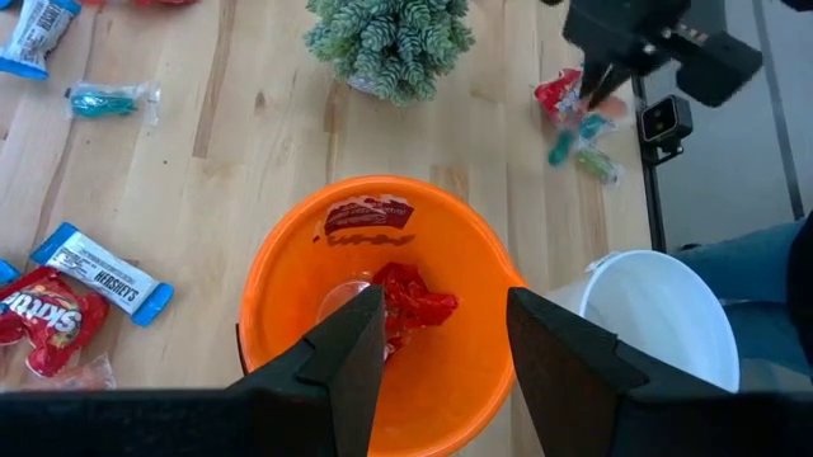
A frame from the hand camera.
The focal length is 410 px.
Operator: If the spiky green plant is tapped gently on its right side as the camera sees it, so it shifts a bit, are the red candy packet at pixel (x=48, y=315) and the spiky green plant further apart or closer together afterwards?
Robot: closer together
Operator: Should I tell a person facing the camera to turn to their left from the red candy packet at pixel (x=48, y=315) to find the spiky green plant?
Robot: yes
